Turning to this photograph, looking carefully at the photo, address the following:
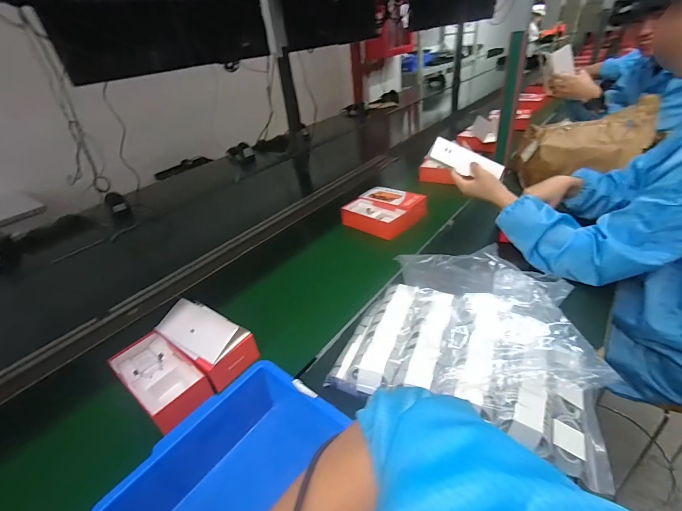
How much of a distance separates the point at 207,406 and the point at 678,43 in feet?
3.229

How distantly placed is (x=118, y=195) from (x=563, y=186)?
1.424 m

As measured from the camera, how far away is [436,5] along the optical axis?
2215mm

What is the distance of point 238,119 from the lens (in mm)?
1512

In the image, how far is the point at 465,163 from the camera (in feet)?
2.579

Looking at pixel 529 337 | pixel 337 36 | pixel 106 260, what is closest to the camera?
pixel 529 337

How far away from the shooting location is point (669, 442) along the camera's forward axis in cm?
105.0

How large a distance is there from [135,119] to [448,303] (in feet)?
3.490

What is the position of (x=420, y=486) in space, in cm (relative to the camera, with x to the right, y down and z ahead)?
(5.0, 14.5, 21.6)

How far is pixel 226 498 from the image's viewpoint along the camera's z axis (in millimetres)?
470

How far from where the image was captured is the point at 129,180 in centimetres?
140.6

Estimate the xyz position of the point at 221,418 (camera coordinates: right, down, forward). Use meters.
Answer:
(-0.158, 0.216, 0.457)

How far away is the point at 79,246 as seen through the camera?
3.591ft

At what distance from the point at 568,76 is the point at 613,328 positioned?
99.9cm

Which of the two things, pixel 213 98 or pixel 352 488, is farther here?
pixel 213 98

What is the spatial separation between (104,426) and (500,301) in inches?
28.24

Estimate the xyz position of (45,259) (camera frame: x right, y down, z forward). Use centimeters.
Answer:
(-90.9, 1.3, 105.8)

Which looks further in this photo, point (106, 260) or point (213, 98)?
point (213, 98)

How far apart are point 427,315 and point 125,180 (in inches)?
53.79

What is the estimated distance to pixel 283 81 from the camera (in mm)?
1534

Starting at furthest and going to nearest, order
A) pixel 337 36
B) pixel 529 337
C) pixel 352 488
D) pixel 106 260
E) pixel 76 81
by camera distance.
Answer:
pixel 337 36, pixel 106 260, pixel 76 81, pixel 529 337, pixel 352 488

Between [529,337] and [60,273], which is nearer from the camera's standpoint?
[529,337]

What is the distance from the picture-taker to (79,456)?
0.562 m
